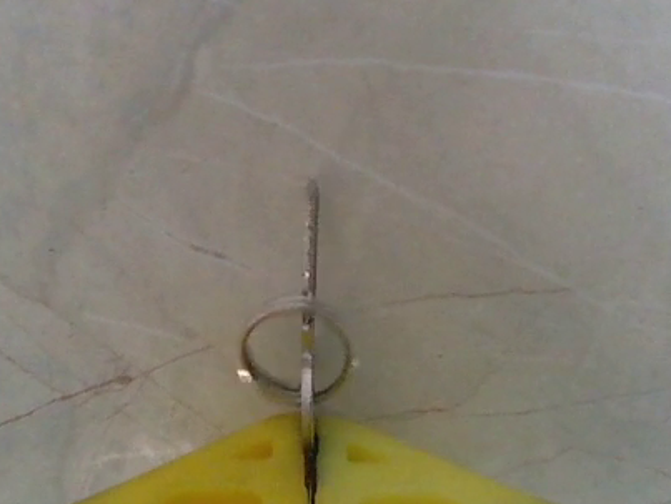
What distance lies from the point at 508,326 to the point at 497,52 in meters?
0.04

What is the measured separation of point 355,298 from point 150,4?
0.152ft

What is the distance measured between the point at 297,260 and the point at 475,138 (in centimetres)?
2.8

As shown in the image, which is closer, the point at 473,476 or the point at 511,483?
the point at 473,476

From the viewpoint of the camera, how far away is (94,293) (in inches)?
3.55

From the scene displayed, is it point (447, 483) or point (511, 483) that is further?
point (511, 483)

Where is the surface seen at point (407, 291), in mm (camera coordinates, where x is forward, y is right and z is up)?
(89, 9, -5)

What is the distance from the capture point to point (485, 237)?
86mm

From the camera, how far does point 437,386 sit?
93 millimetres

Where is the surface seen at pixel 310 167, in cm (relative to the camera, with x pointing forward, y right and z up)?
(8.4, -0.3, 1.1)

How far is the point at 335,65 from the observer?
8.0 centimetres

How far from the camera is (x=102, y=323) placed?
3.60 inches

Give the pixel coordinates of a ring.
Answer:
(295,351)

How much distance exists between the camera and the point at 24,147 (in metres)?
0.08

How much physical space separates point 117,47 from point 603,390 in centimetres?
7.9

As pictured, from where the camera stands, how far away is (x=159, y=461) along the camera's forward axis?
0.10 m

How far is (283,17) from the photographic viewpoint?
0.257 feet

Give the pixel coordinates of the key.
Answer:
(310, 261)
